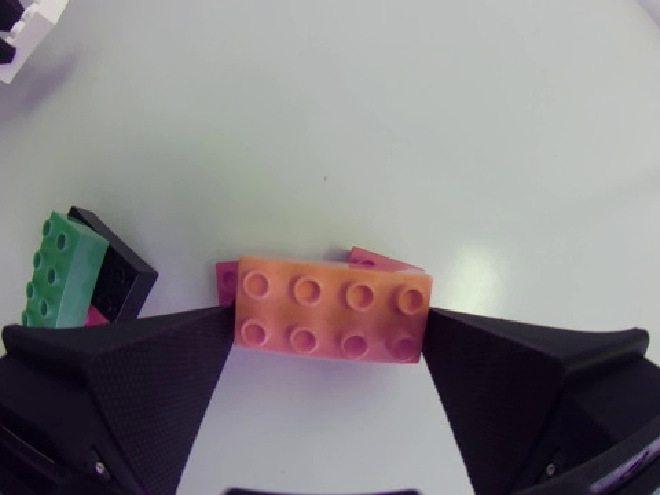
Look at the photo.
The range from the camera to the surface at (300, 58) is 153 mm.
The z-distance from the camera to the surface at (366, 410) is 134 mm.
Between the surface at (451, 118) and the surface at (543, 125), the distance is 67 mm.
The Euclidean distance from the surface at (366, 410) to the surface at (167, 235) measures 129 mm.
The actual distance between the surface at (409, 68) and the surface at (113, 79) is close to 194 mm.
